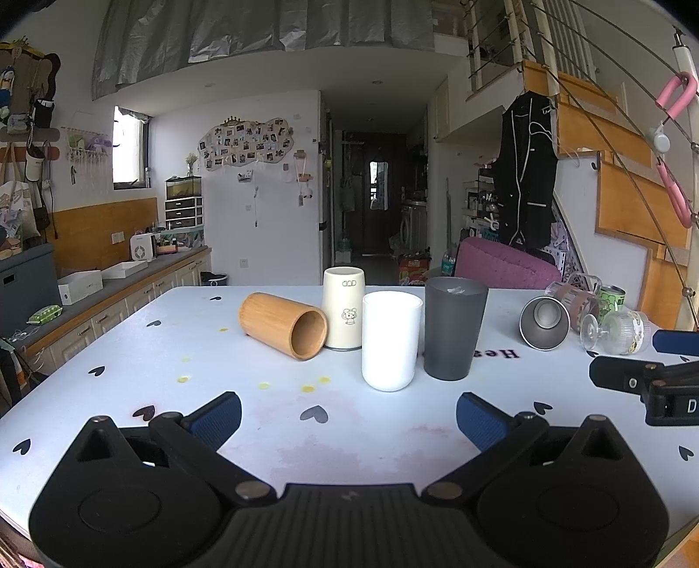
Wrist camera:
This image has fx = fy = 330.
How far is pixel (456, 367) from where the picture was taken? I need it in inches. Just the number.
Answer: 14.3
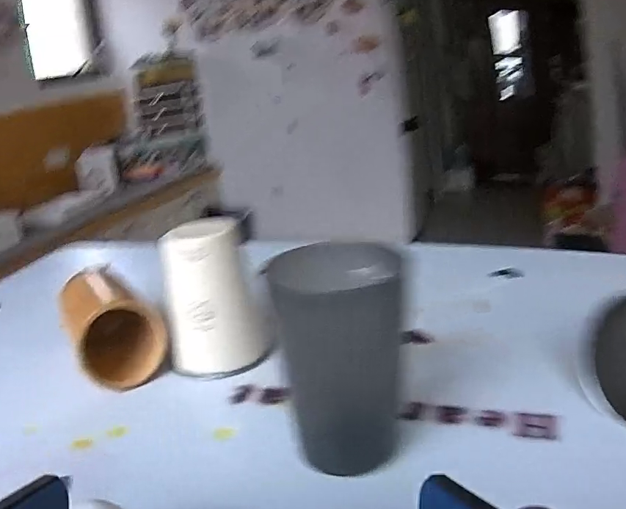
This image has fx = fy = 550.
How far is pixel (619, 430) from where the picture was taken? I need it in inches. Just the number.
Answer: 11.1
